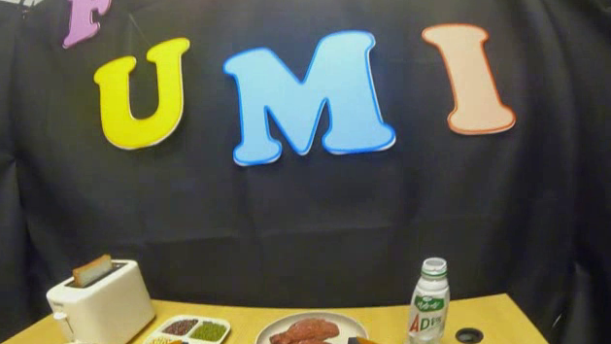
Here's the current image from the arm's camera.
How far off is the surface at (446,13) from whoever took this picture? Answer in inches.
Its depth is about 25.3 in.
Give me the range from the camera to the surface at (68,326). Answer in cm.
It's 39.3 cm away.
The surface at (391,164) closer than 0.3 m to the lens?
no
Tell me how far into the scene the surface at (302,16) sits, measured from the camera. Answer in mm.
Roughly 695 mm.
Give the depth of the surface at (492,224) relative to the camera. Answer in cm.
It's 61.4 cm away.
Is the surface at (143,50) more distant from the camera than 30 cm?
yes
